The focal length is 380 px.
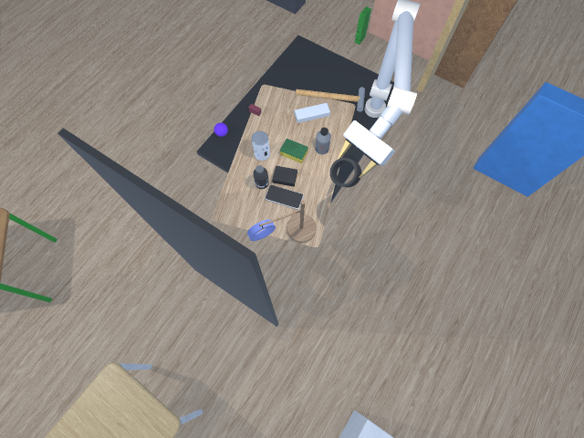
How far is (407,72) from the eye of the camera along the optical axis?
1.149 metres

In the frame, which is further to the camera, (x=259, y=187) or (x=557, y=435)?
(x=557, y=435)

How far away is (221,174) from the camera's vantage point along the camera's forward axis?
255.7 cm

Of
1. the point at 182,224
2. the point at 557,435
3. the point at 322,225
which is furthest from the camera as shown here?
the point at 557,435

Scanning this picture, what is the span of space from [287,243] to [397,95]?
140.0 centimetres

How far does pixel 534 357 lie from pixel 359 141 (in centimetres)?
179.9

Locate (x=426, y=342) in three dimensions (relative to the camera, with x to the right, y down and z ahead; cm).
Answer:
(76.8, 70.6, 215.5)

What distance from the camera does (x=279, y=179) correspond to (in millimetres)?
1487

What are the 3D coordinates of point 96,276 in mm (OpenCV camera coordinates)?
(-1194, 348, 2304)

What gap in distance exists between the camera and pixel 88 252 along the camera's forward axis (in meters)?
2.359

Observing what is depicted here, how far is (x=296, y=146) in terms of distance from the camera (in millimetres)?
1534

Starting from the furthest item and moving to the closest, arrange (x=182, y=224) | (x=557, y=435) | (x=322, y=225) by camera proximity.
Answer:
(x=557, y=435), (x=322, y=225), (x=182, y=224)

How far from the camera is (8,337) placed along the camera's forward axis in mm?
2174

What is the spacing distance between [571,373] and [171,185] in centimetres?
263.1

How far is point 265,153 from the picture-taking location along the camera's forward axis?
4.929 ft

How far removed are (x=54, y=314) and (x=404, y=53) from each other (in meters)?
2.304

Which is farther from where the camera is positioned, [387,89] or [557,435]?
[557,435]

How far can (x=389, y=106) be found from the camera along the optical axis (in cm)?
114.3

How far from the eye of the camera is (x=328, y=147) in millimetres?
1534

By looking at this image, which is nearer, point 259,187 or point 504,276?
point 259,187

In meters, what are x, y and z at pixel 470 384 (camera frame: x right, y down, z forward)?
(0.980, 0.910, 2.073)

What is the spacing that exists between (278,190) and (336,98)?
0.504 meters

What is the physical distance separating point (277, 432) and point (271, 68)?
72.22 inches
